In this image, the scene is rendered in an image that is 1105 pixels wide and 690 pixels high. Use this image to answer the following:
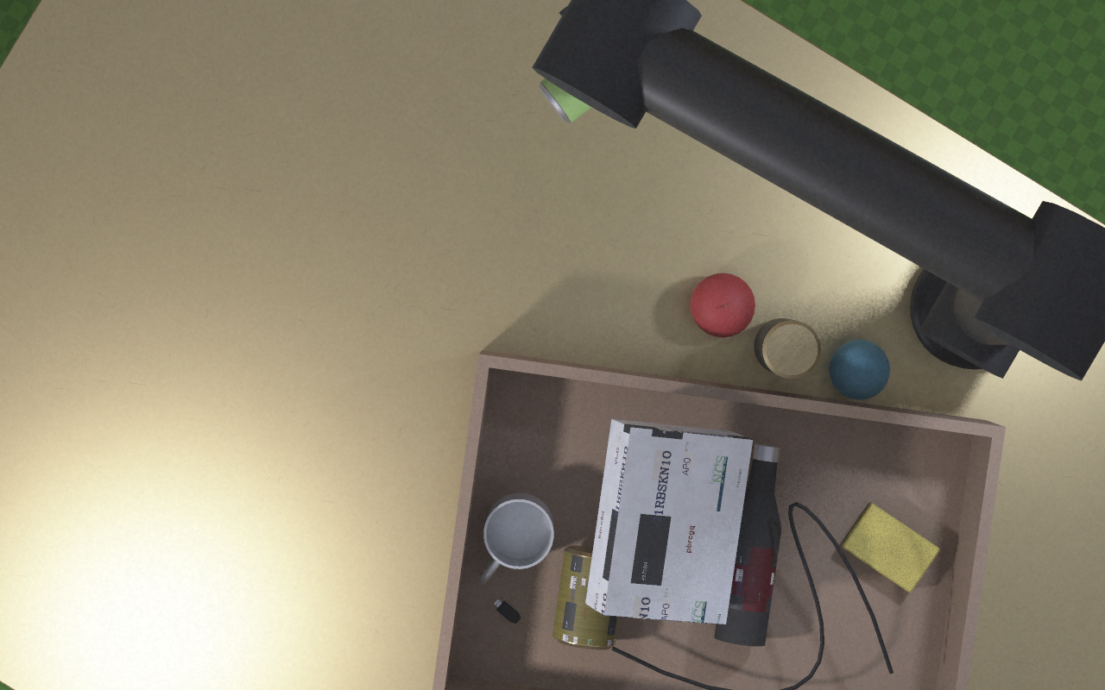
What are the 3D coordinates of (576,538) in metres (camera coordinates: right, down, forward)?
(0.028, 0.229, 2.765)

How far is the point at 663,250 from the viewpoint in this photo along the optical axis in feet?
9.04

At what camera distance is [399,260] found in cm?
275.7

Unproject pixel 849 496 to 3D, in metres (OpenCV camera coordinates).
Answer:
(0.351, 0.179, 2.763)

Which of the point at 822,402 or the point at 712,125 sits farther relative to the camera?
the point at 822,402

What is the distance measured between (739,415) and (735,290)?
0.526ft

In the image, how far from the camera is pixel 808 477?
2.76 metres

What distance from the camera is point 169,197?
2.75 metres

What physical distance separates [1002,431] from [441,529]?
0.66 metres

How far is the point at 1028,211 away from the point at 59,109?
1.14m

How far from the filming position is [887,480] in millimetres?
2762

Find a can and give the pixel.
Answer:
(787, 348)

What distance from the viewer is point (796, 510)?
9.066 feet

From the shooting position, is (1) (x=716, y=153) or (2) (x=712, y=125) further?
(1) (x=716, y=153)

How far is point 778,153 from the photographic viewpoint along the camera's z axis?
2.07 meters

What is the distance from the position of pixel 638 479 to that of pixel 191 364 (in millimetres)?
566

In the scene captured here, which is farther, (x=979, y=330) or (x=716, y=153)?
(x=716, y=153)

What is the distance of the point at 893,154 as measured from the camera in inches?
81.08
